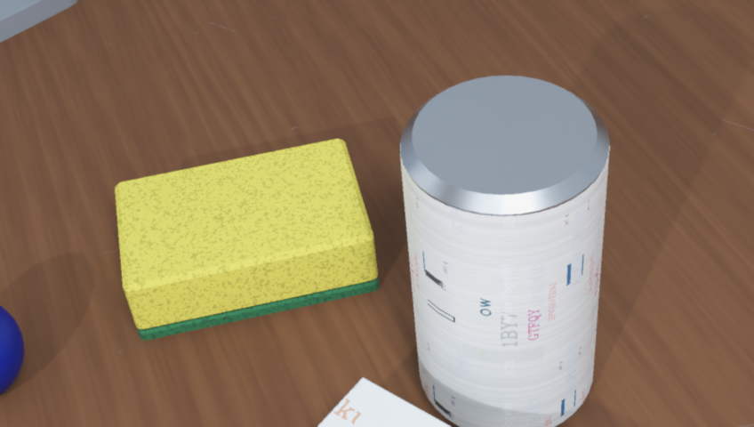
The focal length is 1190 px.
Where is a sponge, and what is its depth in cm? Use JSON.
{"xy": [244, 238], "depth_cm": 47.8}
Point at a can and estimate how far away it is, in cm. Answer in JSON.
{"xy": [505, 248], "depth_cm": 36.5}
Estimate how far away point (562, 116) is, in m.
0.378
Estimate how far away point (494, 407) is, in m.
0.421
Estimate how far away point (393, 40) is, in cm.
62.2
